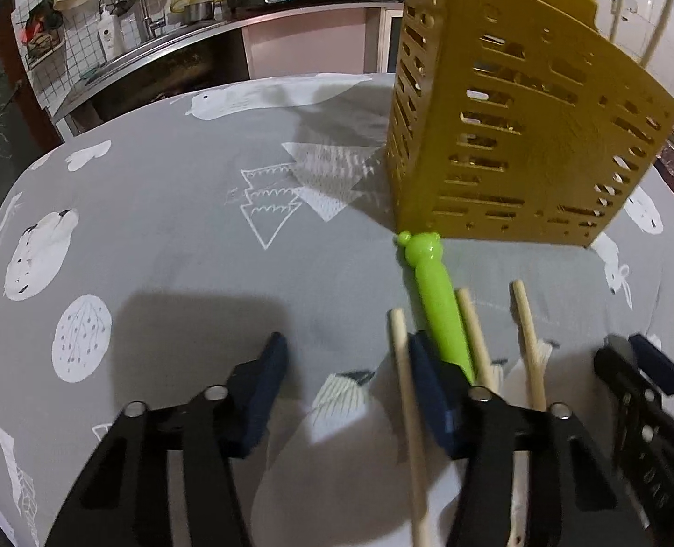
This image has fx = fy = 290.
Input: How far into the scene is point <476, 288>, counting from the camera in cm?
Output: 13.3 cm
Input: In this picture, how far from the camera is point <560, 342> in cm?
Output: 11.5 cm
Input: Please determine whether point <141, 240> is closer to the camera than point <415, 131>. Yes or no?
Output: no
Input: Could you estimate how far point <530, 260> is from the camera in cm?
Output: 14.0 cm
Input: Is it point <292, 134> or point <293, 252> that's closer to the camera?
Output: point <293, 252>
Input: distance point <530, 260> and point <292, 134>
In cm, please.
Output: 18.1 cm
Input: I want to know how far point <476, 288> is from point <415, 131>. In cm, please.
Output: 8.1 cm
